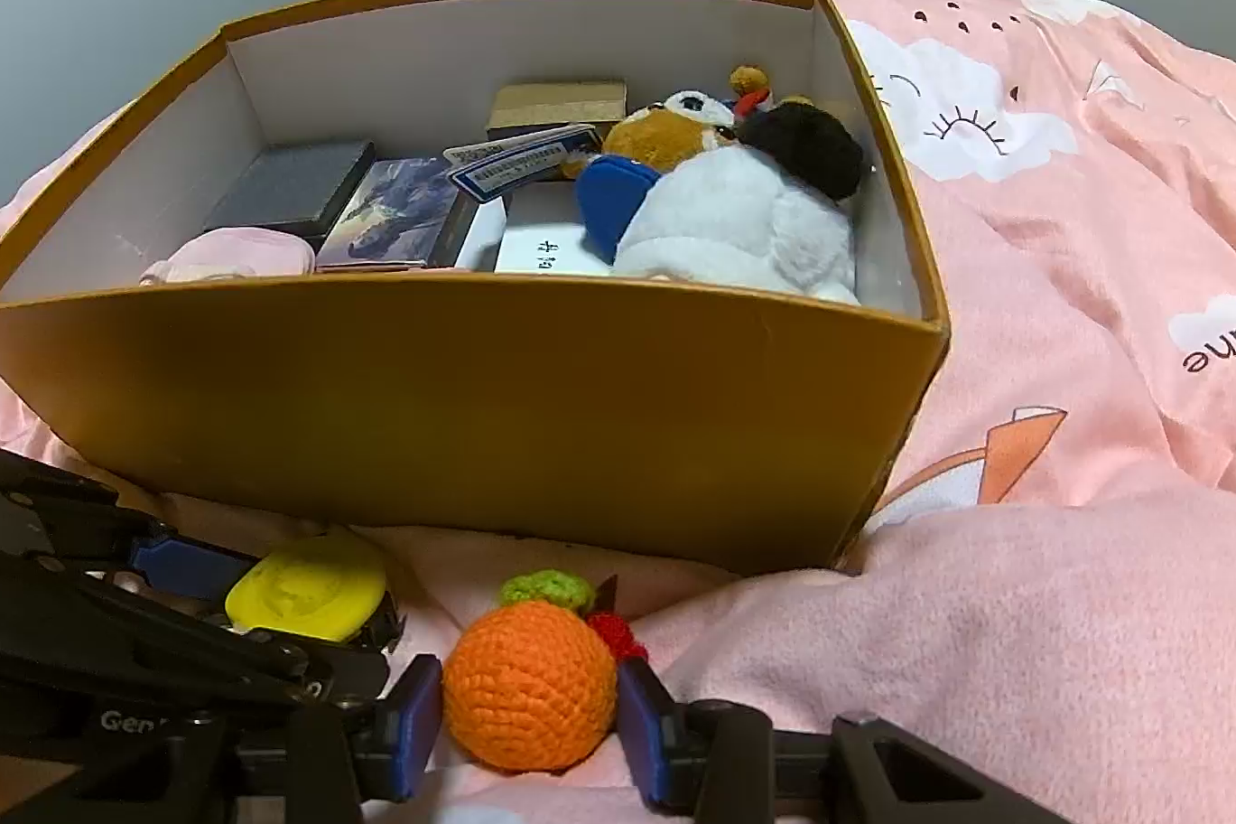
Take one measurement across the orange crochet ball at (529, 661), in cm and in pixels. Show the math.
Real size ≈ 3.2 cm
Opposite edges: (529, 601), (529, 770)
Size in the image = 770 − 601 = 169 px
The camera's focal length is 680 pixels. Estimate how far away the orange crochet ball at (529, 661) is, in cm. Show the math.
Depth = focal length × real size ÷ size in the image = 680 × 3.2 ÷ 169 = 12.9 cm
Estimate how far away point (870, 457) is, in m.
0.121
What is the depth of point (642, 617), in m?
0.181
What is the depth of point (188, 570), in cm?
18.8
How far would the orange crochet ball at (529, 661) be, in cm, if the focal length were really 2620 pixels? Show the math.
Depth = focal length × real size ÷ size in the image = 2620 × 3.2 ÷ 169 = 49.6 cm
